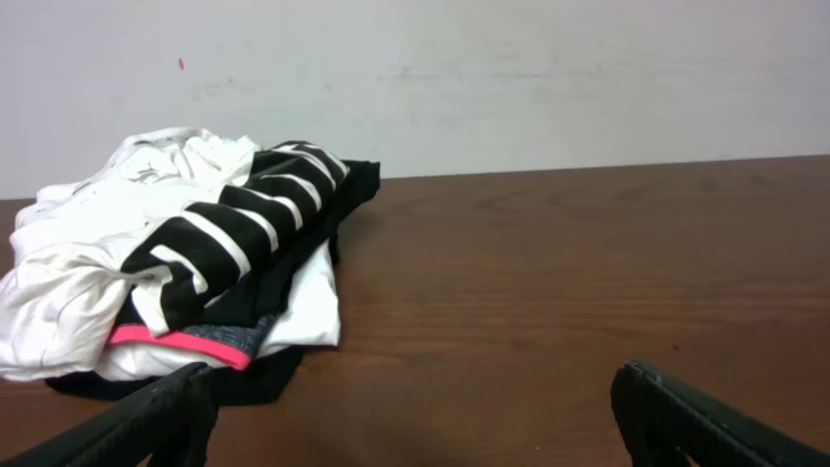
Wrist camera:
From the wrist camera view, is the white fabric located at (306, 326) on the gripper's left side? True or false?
True

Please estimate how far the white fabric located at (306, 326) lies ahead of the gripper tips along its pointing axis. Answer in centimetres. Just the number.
17.1

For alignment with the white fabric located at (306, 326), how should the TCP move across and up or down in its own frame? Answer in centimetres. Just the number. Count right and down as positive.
-8.0, 11.9

